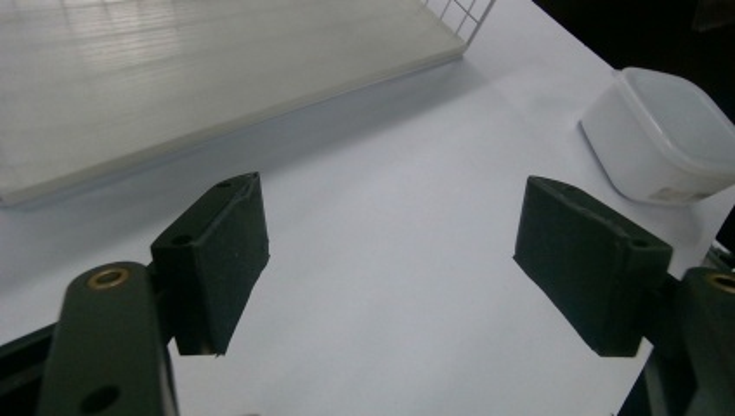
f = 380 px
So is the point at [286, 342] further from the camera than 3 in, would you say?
yes
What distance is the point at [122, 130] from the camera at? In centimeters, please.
22.3 cm or so.
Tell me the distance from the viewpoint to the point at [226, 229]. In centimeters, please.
I'd say 8.4 cm.
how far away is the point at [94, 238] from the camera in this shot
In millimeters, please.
Depth: 201 mm.
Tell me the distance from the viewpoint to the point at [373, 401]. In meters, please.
I'd estimate 0.201 m.
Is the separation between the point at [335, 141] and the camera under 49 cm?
yes
